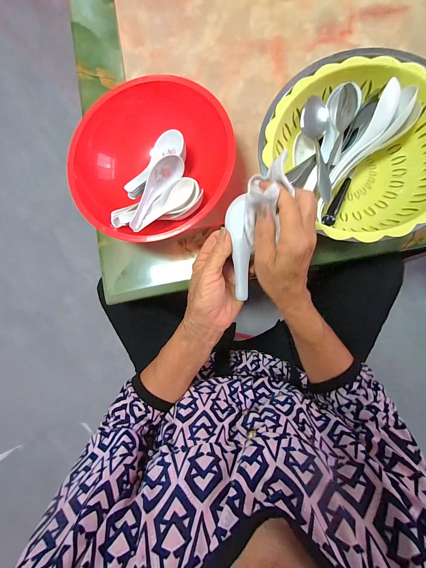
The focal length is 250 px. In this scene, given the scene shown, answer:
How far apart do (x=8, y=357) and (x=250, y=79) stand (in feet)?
4.400

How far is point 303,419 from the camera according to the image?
27.5 centimetres

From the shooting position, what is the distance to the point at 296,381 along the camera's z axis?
0.417 meters

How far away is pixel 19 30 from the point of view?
4.233 feet

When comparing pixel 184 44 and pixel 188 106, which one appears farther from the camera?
pixel 184 44

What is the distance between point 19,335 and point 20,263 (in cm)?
30.2

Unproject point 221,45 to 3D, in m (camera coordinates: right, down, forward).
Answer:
(0.016, -0.430, 0.453)

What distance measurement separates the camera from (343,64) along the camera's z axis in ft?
1.124

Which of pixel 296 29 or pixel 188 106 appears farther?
pixel 296 29

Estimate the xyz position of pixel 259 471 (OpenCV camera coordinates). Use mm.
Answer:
(40, 159, 213)

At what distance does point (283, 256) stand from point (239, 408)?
0.633 feet

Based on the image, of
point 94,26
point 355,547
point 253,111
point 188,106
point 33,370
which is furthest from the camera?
point 33,370

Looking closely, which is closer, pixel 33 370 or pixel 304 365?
pixel 304 365

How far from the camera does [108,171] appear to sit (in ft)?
1.285

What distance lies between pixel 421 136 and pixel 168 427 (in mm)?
510

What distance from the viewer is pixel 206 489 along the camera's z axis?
0.201m

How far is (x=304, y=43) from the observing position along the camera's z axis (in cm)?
42.7

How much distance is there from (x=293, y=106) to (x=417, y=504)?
0.464m

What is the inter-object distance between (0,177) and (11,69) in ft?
1.834

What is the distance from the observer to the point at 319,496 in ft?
0.642

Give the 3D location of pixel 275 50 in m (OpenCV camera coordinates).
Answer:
(0.108, -0.404, 0.435)

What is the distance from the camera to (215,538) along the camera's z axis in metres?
0.171

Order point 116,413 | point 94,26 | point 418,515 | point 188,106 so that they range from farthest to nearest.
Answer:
1. point 94,26
2. point 188,106
3. point 116,413
4. point 418,515
